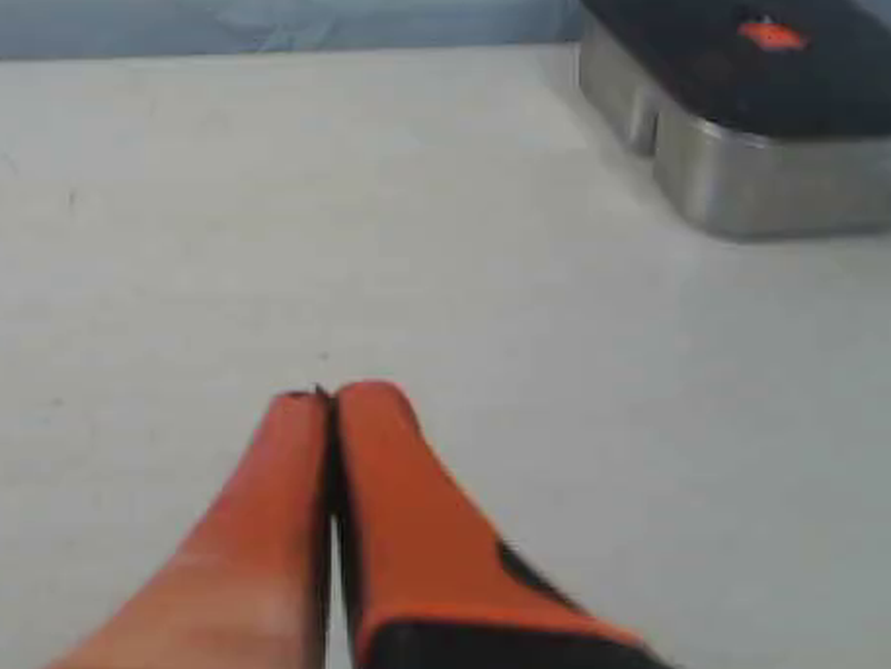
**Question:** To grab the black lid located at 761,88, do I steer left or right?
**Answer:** Right!

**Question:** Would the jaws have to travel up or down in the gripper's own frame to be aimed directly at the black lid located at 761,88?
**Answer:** Move the gripper down.

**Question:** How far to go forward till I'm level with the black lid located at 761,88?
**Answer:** The black lid located at 761,88: 36.7 centimetres.

